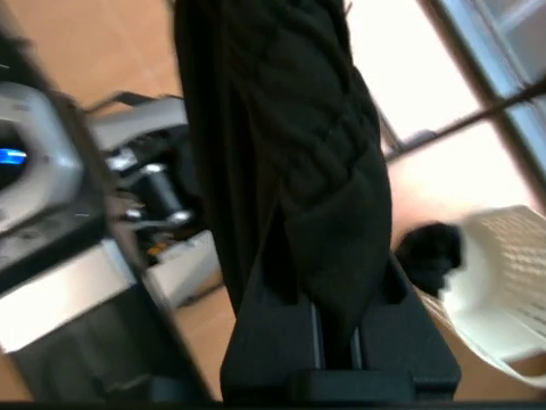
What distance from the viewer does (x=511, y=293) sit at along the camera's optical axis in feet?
3.545

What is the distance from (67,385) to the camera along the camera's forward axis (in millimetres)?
347

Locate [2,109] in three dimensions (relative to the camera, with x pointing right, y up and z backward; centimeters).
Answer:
(-26.5, 9.4, -37.2)

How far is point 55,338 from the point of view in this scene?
0.348 m

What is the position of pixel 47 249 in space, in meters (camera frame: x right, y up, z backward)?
(-0.225, -0.045, -0.375)

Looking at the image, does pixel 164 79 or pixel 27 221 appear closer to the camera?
pixel 27 221

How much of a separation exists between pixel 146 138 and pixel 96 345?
72.3 cm

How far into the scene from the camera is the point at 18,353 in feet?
1.136

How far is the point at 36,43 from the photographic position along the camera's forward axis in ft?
3.930

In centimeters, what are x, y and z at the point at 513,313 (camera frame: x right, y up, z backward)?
(70.8, -31.9, -104.3)

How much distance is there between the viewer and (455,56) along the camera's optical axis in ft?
3.816

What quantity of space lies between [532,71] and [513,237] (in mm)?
551

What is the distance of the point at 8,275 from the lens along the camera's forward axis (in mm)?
367

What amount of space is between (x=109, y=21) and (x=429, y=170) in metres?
1.138

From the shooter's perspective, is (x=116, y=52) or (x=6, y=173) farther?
(x=116, y=52)

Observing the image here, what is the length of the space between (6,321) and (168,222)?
2.027ft

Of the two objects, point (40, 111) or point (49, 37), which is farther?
point (49, 37)

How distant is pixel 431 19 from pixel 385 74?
0.232m

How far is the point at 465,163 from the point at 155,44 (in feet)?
3.544

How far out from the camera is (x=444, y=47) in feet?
3.816

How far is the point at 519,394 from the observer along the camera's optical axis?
1.178 metres
